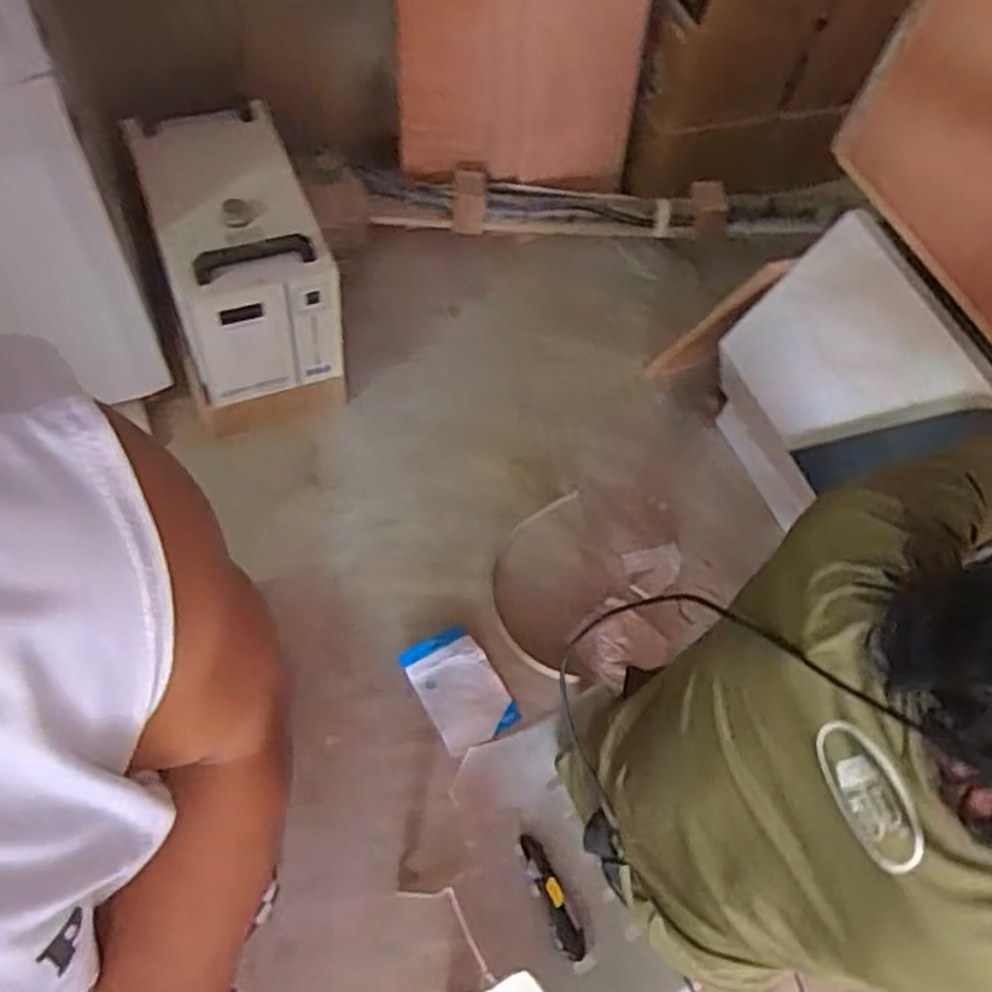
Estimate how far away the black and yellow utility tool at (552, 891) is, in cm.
102.6
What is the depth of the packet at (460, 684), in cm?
154.0
